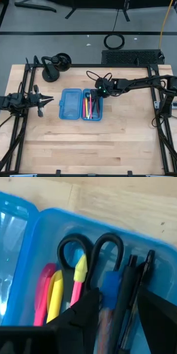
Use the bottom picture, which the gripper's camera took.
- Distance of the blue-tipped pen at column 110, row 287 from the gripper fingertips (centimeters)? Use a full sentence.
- The blue-tipped pen at column 110, row 287 is located 2.0 cm from the end effector's fingertips.
